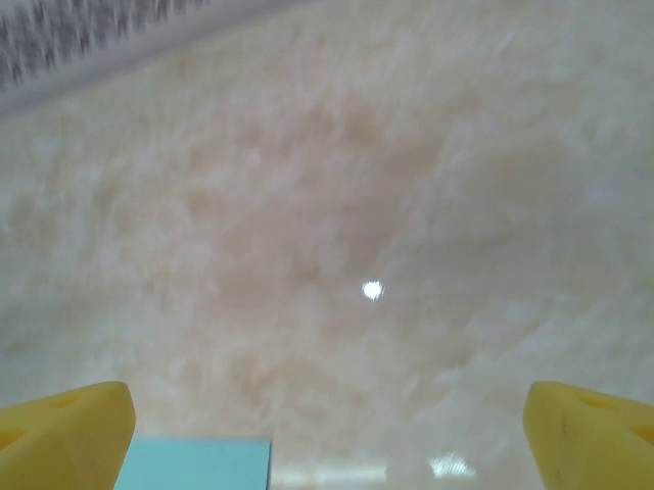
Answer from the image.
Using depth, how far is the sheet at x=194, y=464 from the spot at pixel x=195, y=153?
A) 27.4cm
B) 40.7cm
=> A
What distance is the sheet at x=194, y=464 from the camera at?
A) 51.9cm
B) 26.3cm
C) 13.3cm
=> B
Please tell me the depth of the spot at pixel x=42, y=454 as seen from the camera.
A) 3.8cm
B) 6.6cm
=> B
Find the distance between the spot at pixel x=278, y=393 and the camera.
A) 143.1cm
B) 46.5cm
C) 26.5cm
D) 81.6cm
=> C
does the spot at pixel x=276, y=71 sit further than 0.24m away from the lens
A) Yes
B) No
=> A
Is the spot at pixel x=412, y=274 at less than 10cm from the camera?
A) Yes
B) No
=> B
